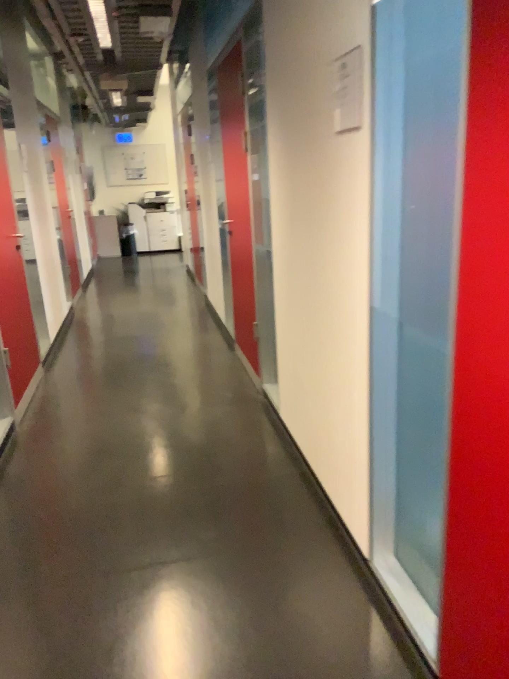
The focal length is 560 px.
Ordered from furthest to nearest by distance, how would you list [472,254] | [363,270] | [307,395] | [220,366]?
[220,366], [307,395], [363,270], [472,254]

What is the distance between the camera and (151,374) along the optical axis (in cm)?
412

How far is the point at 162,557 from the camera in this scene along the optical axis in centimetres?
212

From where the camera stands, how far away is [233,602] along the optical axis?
1880 mm

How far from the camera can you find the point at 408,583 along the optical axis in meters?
1.78

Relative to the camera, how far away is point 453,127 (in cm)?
127

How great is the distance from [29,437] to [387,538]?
217 centimetres

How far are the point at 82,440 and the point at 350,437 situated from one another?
1.77 m

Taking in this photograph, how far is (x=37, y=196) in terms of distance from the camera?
4.64 m

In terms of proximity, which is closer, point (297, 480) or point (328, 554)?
point (328, 554)

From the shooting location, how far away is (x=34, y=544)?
88.2 inches

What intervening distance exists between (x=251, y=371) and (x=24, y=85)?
2854 millimetres

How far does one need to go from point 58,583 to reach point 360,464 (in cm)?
116

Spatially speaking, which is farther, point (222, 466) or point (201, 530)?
point (222, 466)

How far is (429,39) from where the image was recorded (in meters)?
1.35

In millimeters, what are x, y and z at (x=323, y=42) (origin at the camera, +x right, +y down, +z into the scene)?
(224, -927, 1790)

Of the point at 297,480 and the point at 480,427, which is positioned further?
the point at 297,480

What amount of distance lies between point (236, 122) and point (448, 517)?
2.87 metres

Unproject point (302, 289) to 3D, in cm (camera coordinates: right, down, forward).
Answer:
(21, -18, 236)

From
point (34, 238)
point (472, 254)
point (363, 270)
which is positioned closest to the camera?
point (472, 254)

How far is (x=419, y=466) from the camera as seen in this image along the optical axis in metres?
1.67

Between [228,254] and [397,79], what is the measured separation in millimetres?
2773

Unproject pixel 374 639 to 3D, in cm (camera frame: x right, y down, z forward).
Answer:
(37, 94, 171)
